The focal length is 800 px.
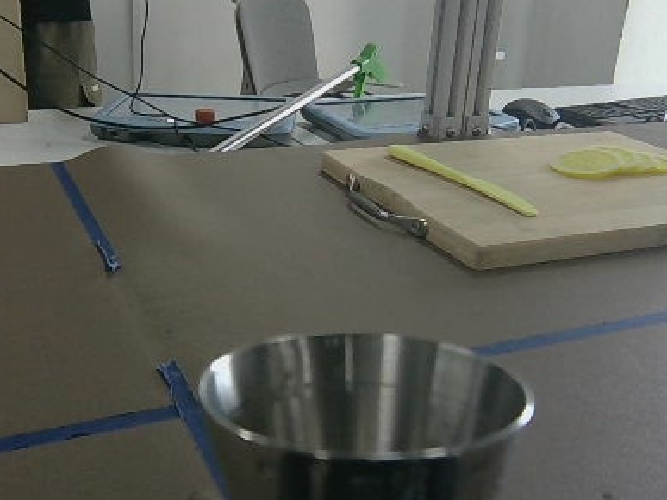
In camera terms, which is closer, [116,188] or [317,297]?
[317,297]

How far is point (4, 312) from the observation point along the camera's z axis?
42.1 cm

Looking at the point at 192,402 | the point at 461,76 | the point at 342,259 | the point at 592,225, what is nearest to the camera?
the point at 192,402

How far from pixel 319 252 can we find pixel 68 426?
0.233 metres

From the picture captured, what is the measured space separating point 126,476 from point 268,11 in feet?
6.475

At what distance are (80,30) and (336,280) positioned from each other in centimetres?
129.8

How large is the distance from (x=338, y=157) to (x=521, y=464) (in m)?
0.394

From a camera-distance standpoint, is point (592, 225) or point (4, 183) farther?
point (4, 183)

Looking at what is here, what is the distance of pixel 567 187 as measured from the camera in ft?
2.097

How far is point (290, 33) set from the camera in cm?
224.8

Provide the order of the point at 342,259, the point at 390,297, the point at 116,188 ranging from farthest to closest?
the point at 116,188, the point at 342,259, the point at 390,297

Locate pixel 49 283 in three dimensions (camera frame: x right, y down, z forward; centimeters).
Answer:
(-16.5, 2.0, 45.8)

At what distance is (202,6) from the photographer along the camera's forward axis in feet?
8.475

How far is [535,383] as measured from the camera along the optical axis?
1.284 feet

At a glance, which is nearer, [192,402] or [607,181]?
[192,402]

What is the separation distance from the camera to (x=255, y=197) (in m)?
0.627

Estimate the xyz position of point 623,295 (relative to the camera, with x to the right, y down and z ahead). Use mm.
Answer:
(174, 27, 494)

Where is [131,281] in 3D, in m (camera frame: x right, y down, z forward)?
(-0.119, 0.019, 0.468)

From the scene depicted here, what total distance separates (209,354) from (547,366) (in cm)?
16.8

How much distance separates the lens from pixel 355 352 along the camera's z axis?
211mm

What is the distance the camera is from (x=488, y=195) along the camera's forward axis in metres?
0.599

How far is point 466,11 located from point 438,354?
2.044 feet

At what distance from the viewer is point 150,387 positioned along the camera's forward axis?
0.365 metres
